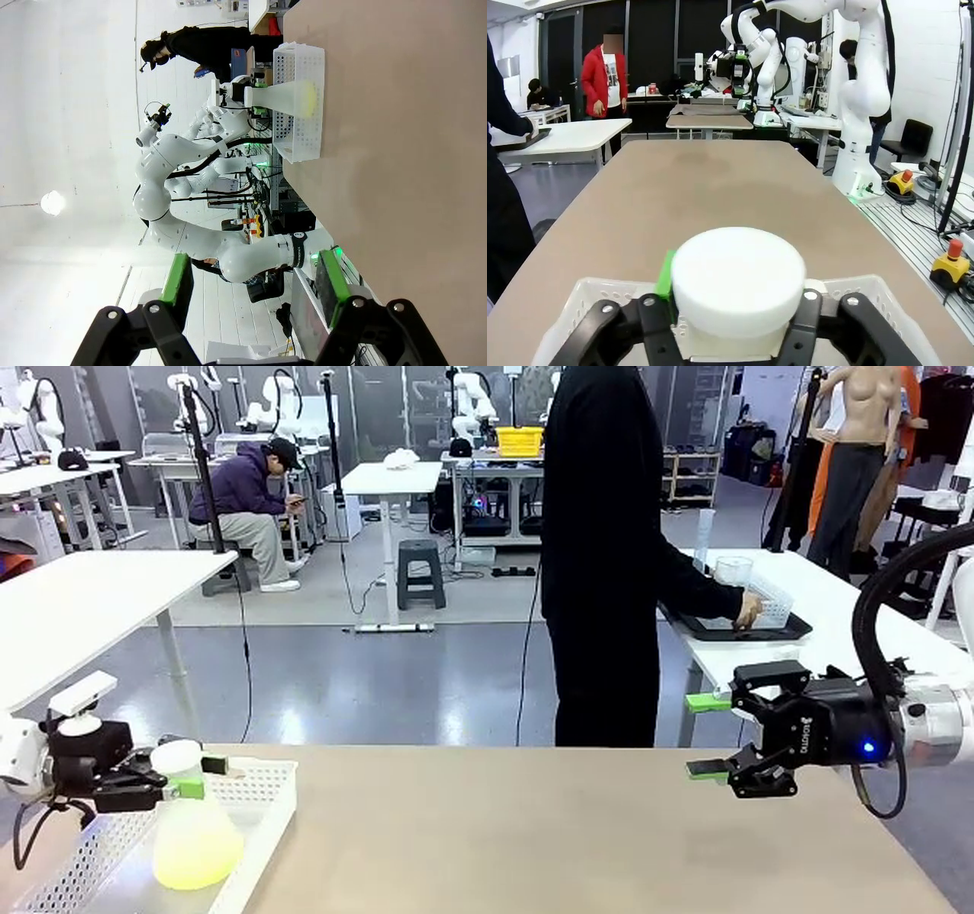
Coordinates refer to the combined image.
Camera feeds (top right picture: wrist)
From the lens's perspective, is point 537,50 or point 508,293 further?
point 537,50

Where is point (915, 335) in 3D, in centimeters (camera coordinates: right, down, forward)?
(15.2, 12.1, 16.4)

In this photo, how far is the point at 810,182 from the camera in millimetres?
654

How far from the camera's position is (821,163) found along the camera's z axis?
6.928 ft

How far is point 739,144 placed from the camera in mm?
956

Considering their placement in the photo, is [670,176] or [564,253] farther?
[670,176]

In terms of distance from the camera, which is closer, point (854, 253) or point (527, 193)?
point (854, 253)

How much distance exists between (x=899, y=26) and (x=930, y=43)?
634mm

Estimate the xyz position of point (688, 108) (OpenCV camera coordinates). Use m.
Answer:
(-0.376, -0.755, 2.515)

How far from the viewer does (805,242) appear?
16.47 inches

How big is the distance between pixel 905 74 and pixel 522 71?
6.22 metres

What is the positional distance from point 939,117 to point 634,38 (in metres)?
4.63

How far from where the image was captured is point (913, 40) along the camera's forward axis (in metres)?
2.46

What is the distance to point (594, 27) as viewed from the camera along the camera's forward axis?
378.4 cm

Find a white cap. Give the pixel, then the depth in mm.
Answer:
(738, 281), 98 mm

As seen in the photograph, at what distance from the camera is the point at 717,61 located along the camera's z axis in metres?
0.69

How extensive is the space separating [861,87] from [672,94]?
3.72 m

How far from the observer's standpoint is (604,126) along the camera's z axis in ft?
4.02
